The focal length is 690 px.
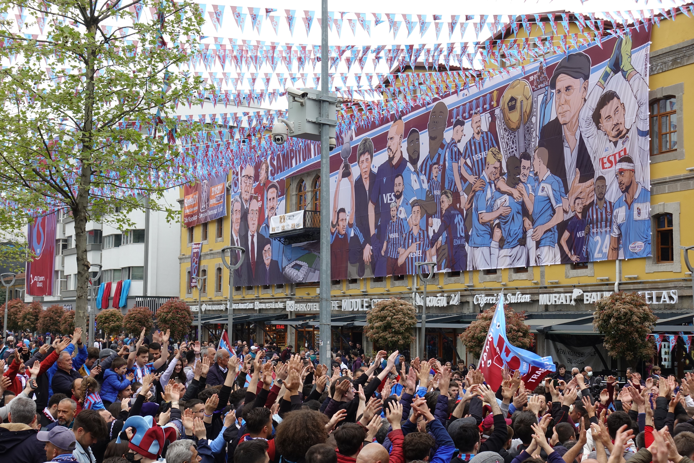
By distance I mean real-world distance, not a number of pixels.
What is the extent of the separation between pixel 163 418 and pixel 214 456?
1.81 feet

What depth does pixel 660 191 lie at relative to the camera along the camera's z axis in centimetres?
2161

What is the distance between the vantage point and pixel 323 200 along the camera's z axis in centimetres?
1122

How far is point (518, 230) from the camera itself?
1006 inches

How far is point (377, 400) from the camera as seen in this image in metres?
5.50

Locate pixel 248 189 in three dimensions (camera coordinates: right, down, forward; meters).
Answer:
(-6.29, -2.68, 43.72)

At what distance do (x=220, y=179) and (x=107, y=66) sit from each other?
3140cm

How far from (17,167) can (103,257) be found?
47.9 m

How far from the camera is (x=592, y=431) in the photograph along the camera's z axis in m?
4.82

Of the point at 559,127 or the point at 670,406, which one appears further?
the point at 559,127

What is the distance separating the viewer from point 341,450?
4.78 meters

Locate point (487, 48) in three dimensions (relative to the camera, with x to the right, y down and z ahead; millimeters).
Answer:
(4446, -5795, 21828)

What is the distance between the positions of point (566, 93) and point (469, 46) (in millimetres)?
4698

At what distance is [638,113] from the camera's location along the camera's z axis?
2181cm

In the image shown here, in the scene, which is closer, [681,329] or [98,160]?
[98,160]

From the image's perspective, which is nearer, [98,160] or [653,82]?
[98,160]

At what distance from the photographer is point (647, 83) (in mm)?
21578

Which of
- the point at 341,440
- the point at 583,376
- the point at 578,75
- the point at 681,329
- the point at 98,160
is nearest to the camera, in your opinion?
the point at 341,440

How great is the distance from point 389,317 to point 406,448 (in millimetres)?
21404

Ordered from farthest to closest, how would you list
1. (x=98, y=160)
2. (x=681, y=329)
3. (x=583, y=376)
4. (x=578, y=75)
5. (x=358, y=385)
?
(x=578, y=75), (x=681, y=329), (x=98, y=160), (x=583, y=376), (x=358, y=385)

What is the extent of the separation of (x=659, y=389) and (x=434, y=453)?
11.1ft

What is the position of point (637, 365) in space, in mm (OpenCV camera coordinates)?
(8984, 4146, 21297)

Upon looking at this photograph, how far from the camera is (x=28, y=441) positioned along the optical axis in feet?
18.3
